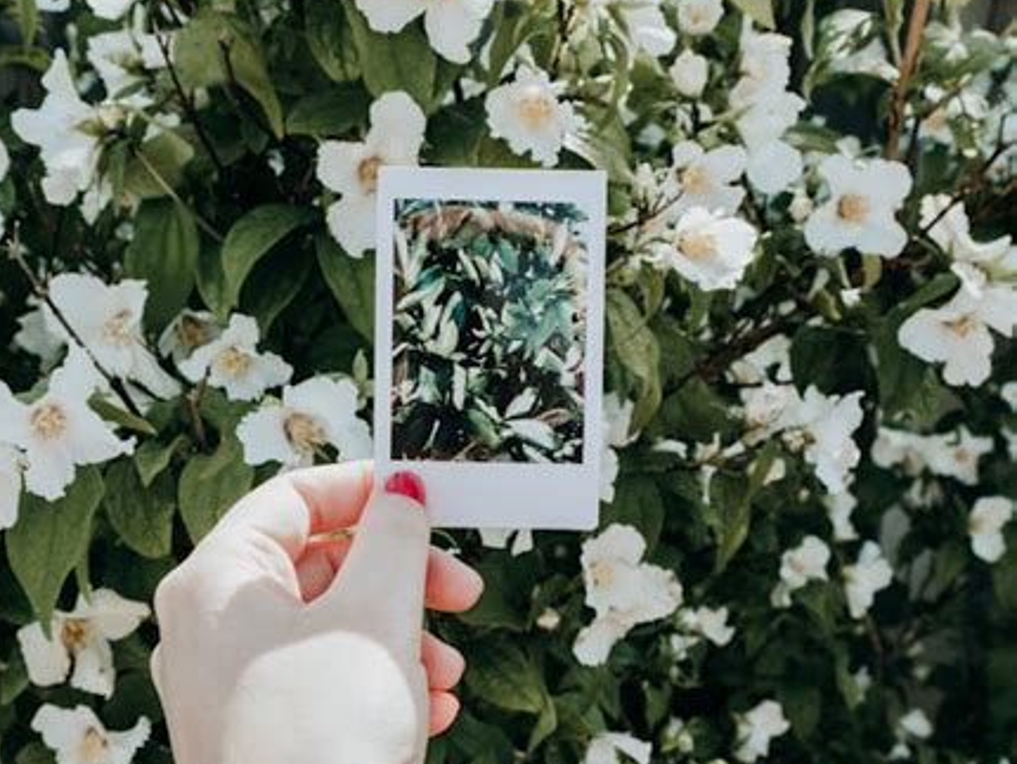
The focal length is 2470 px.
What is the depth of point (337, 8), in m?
0.64
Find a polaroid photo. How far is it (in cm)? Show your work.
Pixel: (493, 344)
Edge pixels: (478, 169), (507, 528)
Size in pixels = √((507 − 478)² + (528 − 169)²) = 360 px
True size ≈ 8.6 cm
Depth = focal length × true size / size in pixels = 2470 × 8.6 / 360 = 59.0 cm
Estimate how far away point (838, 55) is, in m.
0.75
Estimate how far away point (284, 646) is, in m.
0.54
